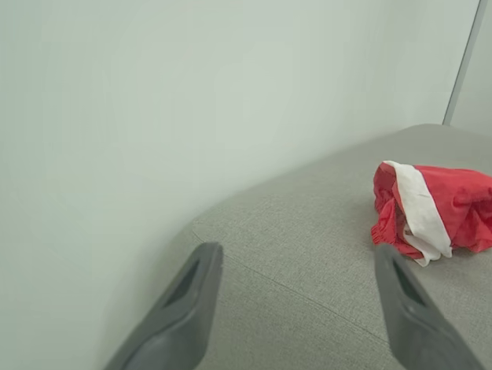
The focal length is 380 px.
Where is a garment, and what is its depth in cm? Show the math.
Location: (443, 209)
Opposite edges: (442, 257), (452, 168)
Span in the image = √((452 − 442)² + (257 − 168)²) = 90 px
Physical span ≈ 10.2 cm
Distance from the camera = focal length × physical span / span in the image = 380 × 10.2 / 90 = 43.1 cm
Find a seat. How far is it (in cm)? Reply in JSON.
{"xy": [340, 311], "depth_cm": 41.4}
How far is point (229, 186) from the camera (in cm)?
67.6
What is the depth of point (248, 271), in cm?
45.6
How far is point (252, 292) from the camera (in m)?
0.447
